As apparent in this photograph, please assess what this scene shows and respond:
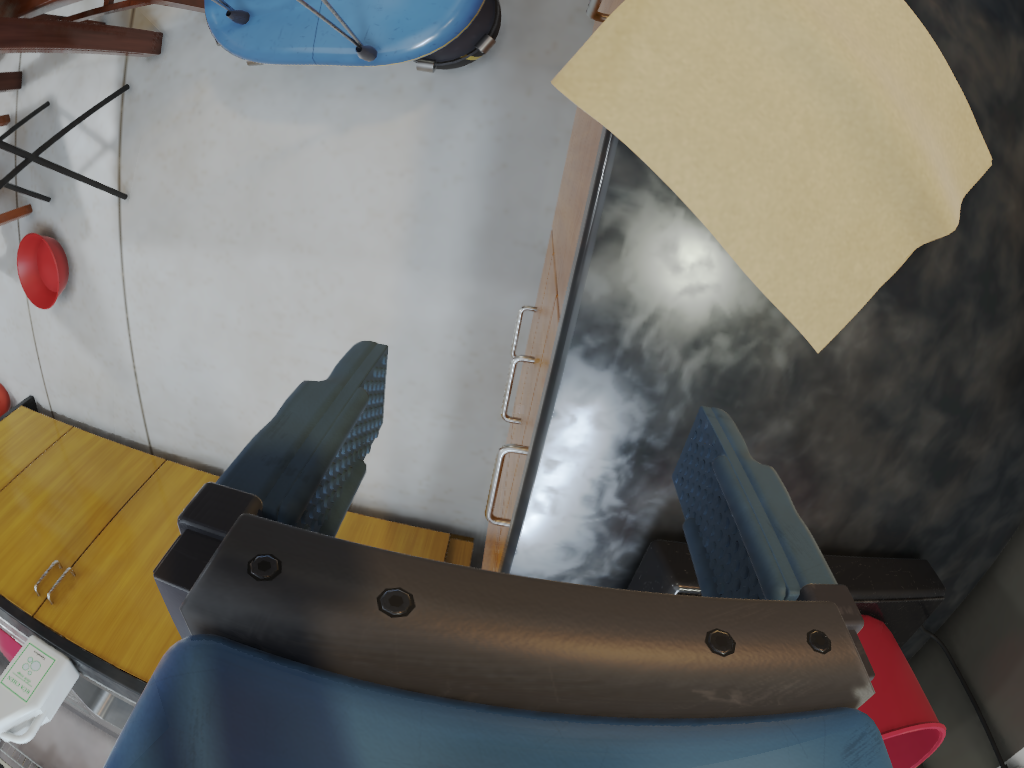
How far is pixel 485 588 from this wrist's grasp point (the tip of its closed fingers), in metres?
0.093

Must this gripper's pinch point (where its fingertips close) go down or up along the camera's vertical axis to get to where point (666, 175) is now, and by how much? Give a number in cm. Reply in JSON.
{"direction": "up", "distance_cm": 13.0}

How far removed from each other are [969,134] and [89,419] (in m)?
2.315

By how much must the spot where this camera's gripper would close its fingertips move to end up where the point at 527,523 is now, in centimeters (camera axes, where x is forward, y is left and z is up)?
(24.1, -0.4, -10.2)

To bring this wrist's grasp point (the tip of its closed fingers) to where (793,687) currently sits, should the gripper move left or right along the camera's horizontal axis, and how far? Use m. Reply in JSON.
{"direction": "right", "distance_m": 0.029}

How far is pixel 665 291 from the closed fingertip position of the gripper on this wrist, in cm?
18.6

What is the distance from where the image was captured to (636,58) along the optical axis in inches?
9.32

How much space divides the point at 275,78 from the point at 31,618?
1445mm

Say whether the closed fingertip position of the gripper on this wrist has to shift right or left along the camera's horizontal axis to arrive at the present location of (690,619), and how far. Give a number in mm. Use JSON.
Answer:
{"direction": "right", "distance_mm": 16}

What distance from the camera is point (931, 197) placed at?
0.234m

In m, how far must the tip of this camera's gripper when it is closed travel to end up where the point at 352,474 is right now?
0.058

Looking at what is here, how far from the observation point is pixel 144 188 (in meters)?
1.076

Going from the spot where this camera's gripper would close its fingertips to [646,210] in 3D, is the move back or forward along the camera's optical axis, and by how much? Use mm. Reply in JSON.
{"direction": "forward", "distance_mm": 128}

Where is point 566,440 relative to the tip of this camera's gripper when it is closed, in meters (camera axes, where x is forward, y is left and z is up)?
(0.203, -0.030, -0.030)

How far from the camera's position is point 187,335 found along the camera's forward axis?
1.274 metres

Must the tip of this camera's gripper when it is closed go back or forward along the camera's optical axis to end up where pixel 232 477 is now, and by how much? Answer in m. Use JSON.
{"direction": "back", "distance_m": 0.071}

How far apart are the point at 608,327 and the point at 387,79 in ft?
3.170

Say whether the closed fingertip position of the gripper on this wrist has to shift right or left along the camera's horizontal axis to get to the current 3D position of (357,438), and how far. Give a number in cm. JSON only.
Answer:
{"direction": "left", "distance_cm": 4.9}

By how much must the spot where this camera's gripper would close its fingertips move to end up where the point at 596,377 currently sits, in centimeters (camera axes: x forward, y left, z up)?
(17.9, -4.8, 1.4)

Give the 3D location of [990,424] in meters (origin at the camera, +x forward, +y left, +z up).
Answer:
(0.327, -0.452, -0.038)
